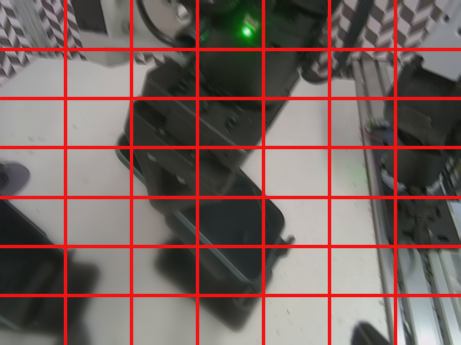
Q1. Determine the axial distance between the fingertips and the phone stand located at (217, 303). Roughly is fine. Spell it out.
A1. Fifteen centimetres.

